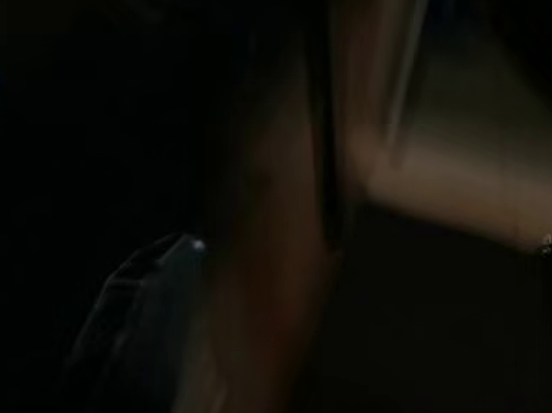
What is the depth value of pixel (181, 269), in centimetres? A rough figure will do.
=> around 10 cm
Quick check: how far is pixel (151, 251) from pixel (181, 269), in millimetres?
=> around 6 mm
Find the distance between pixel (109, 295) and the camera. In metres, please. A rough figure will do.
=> around 0.08 m
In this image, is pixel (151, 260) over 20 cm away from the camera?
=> no
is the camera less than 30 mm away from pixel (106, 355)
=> no
